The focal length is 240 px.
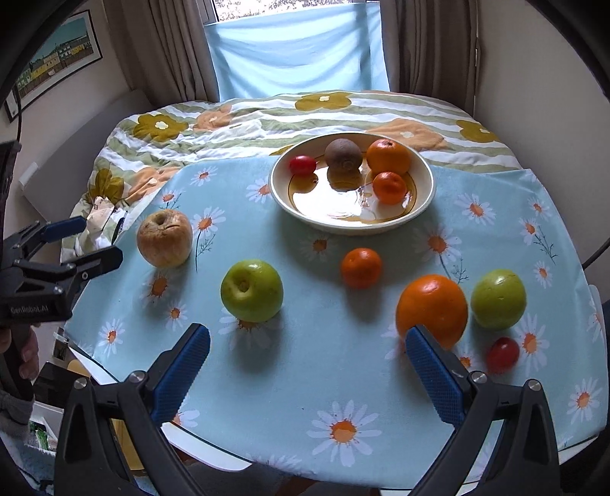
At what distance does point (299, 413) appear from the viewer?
0.507ft

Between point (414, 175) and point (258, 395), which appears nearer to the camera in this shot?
point (258, 395)

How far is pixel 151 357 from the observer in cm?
19.3

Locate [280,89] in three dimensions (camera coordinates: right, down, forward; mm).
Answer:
(-169, -1123, 1229)

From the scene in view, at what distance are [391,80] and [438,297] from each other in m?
1.481

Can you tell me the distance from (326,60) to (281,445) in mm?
1652

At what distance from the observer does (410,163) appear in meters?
0.267

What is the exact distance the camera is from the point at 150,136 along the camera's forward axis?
0.847 meters

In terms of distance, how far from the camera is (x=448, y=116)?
0.764 metres

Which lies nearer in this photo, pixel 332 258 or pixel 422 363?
pixel 422 363

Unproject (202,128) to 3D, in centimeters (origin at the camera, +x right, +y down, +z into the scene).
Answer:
(-52.9, -67.9, 97.2)

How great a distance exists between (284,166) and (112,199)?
0.917 m

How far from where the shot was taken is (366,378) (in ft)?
0.538

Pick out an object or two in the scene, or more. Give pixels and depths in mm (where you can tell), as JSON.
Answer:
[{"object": "green apple", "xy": [252, 291], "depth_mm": 173}, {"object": "small red fruit", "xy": [503, 355]}, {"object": "kiwi", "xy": [343, 153], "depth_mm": 267}, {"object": "wrinkled brown apple", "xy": [165, 239], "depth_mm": 213}, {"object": "cream bowl", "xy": [427, 198], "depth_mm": 213}, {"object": "mandarin", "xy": [390, 187], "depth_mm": 231}]

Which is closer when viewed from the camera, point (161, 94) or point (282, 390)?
point (282, 390)

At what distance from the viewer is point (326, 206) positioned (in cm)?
26.4

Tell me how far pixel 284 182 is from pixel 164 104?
62.41 inches

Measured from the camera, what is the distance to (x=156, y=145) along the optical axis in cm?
85.8
